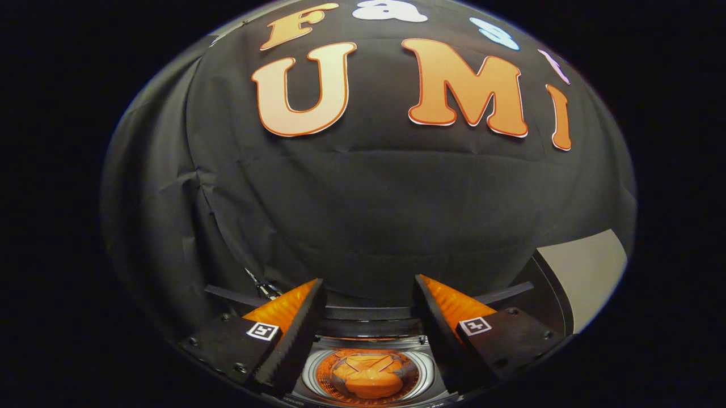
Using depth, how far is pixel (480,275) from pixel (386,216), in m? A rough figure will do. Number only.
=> 0.53
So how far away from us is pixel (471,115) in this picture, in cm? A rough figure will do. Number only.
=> 34
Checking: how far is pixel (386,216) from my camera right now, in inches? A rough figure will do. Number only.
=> 20
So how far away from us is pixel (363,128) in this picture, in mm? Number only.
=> 399
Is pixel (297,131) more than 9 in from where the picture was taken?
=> yes
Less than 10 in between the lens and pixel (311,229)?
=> no
